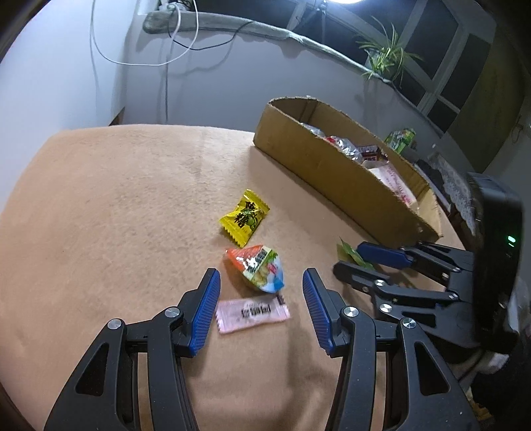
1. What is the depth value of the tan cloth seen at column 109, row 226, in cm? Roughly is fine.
Roughly 13 cm from the viewpoint.
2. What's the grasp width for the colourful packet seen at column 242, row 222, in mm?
Just about 23 mm.
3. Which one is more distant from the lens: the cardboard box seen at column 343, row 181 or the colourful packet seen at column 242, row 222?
The cardboard box is further.
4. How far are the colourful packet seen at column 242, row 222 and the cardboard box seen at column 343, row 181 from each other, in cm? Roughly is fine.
I get 12 cm.
